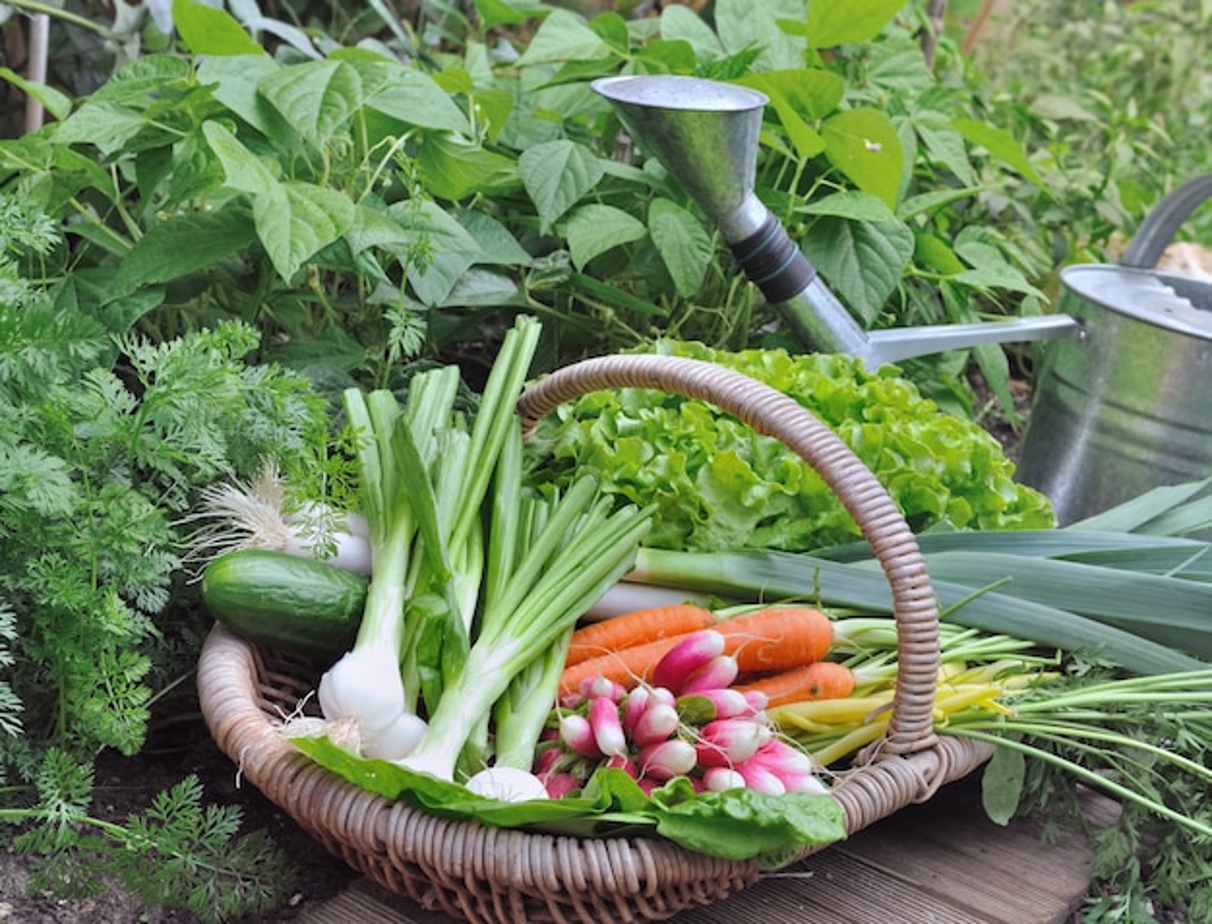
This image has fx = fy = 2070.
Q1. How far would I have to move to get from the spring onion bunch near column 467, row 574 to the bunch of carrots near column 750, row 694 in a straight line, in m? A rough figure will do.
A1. The actual distance between the spring onion bunch near column 467, row 574 and the bunch of carrots near column 750, row 694 is close to 0.16m.

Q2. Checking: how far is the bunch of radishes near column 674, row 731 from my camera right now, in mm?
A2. The bunch of radishes near column 674, row 731 has a depth from the camera of 1025mm.

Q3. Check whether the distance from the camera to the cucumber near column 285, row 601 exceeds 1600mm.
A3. no

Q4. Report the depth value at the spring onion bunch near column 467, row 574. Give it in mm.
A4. Relative to the camera, the spring onion bunch near column 467, row 574 sits at a depth of 1103mm.

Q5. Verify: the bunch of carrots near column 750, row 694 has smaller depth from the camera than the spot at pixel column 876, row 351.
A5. yes

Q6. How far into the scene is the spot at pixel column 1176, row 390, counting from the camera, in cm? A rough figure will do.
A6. From the viewpoint of this photo, the spot at pixel column 1176, row 390 is 138cm away.

